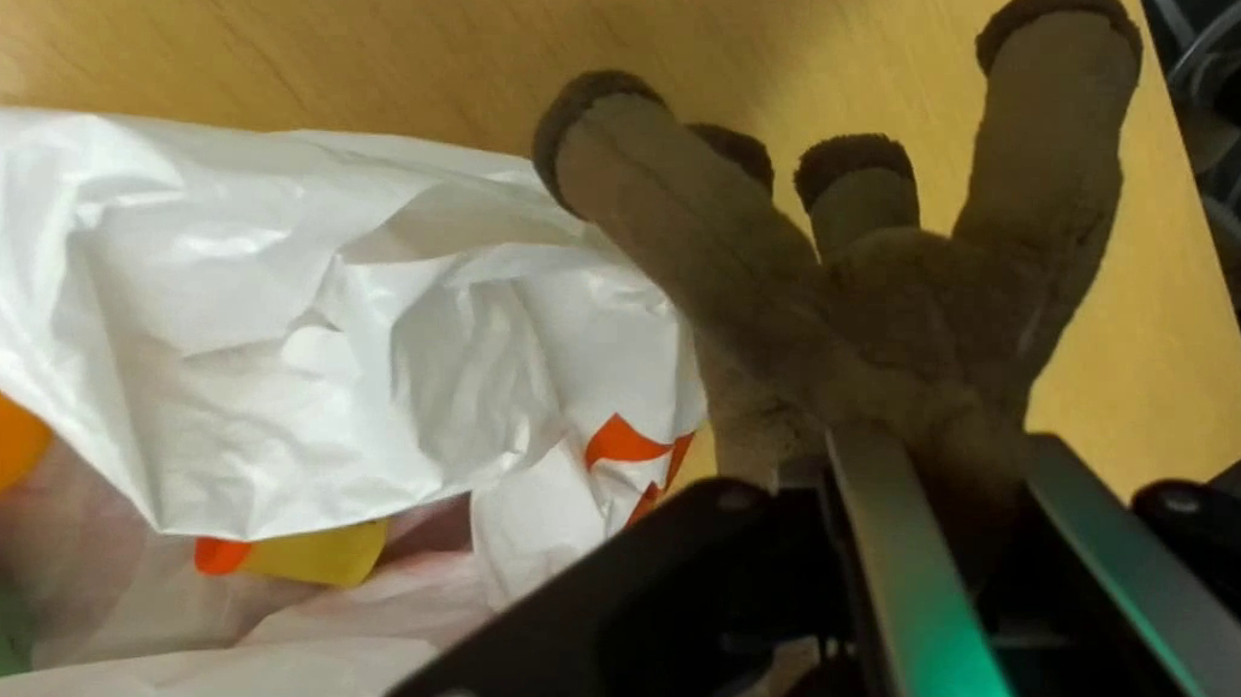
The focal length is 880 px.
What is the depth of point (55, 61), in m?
0.28
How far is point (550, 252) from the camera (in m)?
0.23
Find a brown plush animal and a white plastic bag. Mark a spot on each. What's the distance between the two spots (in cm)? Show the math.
Brown plush animal: at (895, 333), depth ~ 12.9 cm
White plastic bag: at (313, 323), depth ~ 22.0 cm
Difference in the image plane ~ 12.9 cm
Depth difference = 22.0 - 12.9 = 9.1 cm
Distance = sqrt(difference in the image plane**2 + depth difference**2) = sqrt(12.9**2 + 9.1**2) = 15.8 cm
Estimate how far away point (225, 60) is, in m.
0.29
